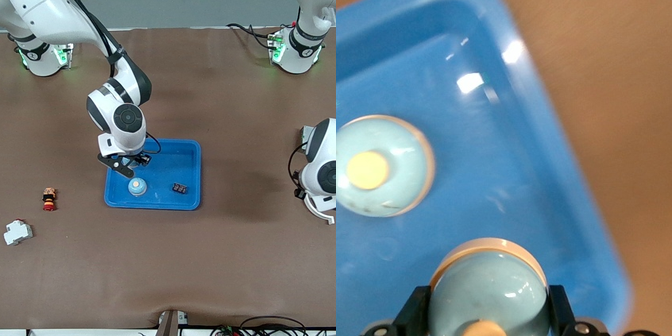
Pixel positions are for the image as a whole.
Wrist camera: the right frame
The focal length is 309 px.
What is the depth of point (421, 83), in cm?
20.3
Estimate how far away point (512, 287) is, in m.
0.131
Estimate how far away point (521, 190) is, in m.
0.227
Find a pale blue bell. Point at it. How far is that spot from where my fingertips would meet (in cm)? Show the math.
Where the fingertips would meet: at (488, 299), depth ≈ 16.4 cm
Pale blue bell: at (491, 273), depth ≈ 13.3 cm
Forward = object depth - fingertip depth = 13.3 - 16.4 = -3.1 cm
Right of the fingertips ≈ 0.3 cm
Down from the fingertips ≈ -2.2 cm
Total distance = sqrt(forward^2 + right^2 + down^2) = sqrt((-3.1)^2 + 0.3^2 + (-2.2)^2) = 3.8 cm
